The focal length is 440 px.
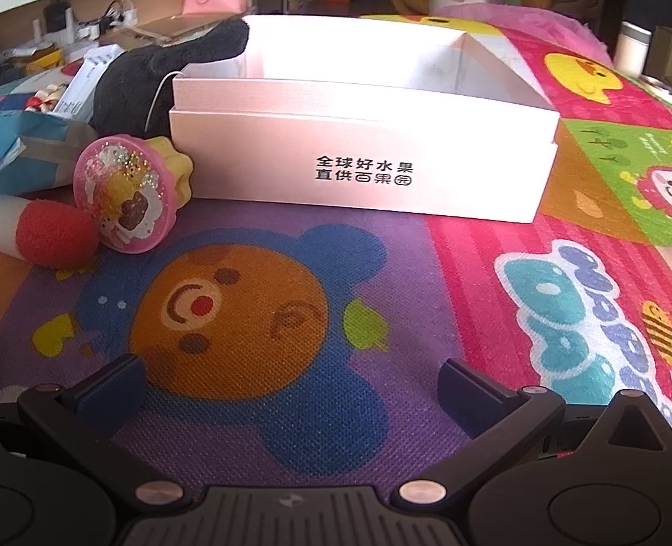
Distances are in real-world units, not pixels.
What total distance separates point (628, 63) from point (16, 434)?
3.187ft

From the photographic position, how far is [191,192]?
0.223 meters

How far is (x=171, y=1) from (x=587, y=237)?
2.274 meters

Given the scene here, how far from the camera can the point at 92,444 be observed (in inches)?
2.49

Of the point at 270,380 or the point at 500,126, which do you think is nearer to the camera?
the point at 270,380

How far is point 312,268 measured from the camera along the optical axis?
194 mm

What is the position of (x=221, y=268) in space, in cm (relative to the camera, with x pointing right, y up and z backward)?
(-4.9, 0.2, -18.9)

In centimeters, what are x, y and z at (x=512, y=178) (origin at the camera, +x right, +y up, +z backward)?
(9.0, 4.6, -21.0)

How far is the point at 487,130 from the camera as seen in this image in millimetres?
196

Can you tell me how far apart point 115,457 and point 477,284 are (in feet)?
0.549

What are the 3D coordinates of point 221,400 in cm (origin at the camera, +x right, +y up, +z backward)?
(-3.7, -4.3, -14.2)

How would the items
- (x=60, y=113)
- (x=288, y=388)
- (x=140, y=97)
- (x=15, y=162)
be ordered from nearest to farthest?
(x=288, y=388) → (x=15, y=162) → (x=140, y=97) → (x=60, y=113)

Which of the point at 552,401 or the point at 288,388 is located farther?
the point at 288,388

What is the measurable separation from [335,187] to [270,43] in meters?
0.198

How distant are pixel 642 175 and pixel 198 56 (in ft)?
1.250

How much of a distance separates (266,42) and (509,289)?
0.930 feet

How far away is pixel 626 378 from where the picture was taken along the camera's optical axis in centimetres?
16.4

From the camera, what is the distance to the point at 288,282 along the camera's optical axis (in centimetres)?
18.7

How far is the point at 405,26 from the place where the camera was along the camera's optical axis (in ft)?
1.079

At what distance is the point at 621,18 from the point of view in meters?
1.538

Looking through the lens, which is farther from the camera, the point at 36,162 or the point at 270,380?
the point at 36,162

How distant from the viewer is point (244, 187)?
223 millimetres

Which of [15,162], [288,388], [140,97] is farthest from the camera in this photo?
[140,97]
